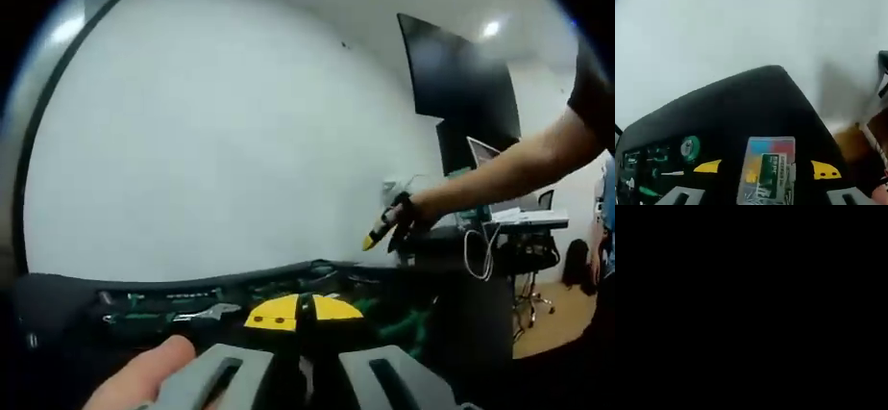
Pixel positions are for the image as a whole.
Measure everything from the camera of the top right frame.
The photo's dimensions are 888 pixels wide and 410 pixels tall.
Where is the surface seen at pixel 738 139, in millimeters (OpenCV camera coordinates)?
(-22, 61, 191)

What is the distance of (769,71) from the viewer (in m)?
0.358

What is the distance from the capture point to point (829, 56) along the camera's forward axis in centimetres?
39.7

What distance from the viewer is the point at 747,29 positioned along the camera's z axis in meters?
0.318

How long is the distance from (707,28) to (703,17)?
3.9cm

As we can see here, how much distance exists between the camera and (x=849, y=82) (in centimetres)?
49.2

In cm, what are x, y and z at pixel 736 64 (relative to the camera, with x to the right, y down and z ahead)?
(-5.4, -12.9, 39.6)

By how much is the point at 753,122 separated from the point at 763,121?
18mm

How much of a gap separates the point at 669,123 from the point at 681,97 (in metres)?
0.150

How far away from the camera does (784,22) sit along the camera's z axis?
307mm

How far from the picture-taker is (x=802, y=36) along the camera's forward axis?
1.114 feet

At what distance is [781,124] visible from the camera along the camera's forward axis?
198mm

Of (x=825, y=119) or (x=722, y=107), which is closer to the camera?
(x=722, y=107)

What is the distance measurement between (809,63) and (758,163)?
420 mm

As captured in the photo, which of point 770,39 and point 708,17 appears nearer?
point 708,17

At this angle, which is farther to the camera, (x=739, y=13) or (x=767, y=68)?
(x=767, y=68)

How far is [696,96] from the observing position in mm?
362

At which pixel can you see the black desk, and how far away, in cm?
(747, 103), 25.9 cm
